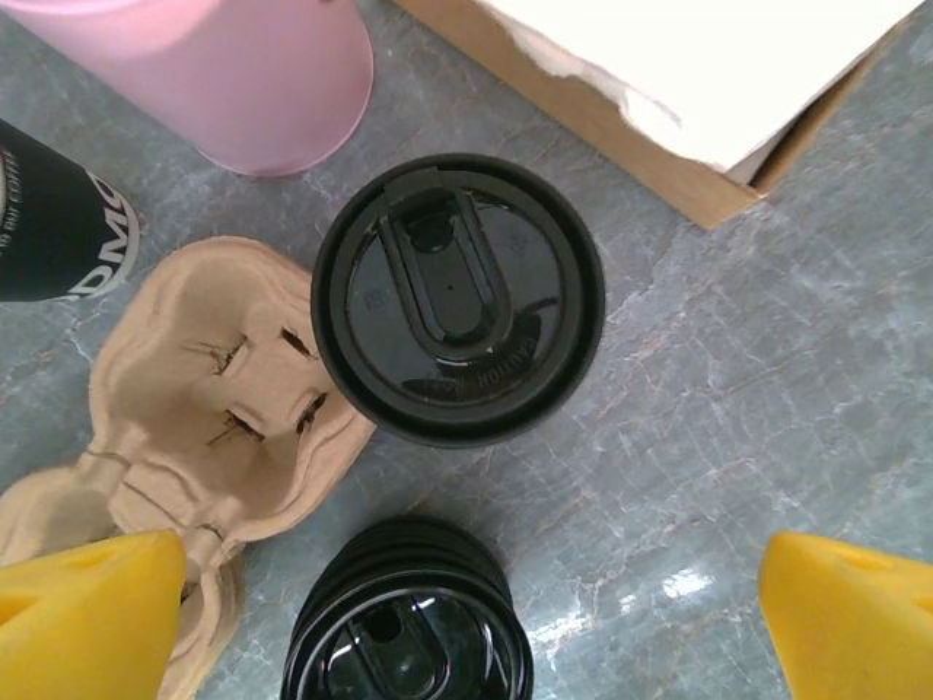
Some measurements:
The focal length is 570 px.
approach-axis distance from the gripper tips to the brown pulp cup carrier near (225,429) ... 145 mm
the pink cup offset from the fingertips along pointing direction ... 158 mm
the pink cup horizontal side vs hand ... left
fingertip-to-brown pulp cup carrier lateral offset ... left: 112 mm
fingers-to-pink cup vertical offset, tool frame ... up: 69 mm
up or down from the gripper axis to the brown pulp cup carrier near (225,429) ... down
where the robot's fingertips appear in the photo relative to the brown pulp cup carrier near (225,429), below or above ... below
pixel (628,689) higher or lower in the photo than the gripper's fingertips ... lower
